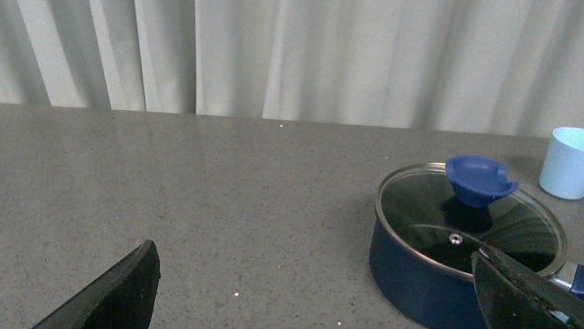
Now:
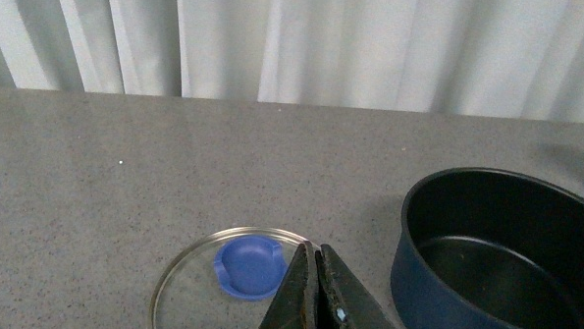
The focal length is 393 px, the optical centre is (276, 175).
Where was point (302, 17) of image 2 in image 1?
[301, 47]
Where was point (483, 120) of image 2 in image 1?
[457, 134]
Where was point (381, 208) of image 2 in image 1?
[365, 204]
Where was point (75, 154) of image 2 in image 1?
[108, 161]
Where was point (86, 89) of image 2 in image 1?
[113, 107]
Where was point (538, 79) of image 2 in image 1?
[502, 99]
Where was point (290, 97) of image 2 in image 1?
[290, 116]
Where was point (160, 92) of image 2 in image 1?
[177, 110]
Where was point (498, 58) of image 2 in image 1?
[466, 82]
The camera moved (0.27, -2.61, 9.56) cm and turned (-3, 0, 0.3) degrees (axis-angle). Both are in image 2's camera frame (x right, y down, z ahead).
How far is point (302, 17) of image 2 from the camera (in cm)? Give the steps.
Same point in image 1: (301, 47)
Lens distortion: small
Corrected for the turn = (301, 47) rotated by (3, 0, -0.3) degrees = (301, 24)
Parallax in y = 24 - 17 = 7 px, too small to triangulate
Depth by eye ≈ 57.0 cm
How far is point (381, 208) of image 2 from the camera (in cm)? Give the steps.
Same point in image 1: (365, 204)
Lens distortion: small
Corrected for the turn = (365, 204) rotated by (3, 0, -0.3) degrees = (365, 183)
Parallax in y = 183 - 208 = -25 px
Pixels from centre = 183 - 175 = 8 px
Depth = (focal length · move down - pixels from centre · move ahead) / parallax = (393 · (-2.61) - 8 · 9.56) / (-25) = (-1025.73 - 76.48) / (-25) = -1102.21 / (-25) = 44.1 cm
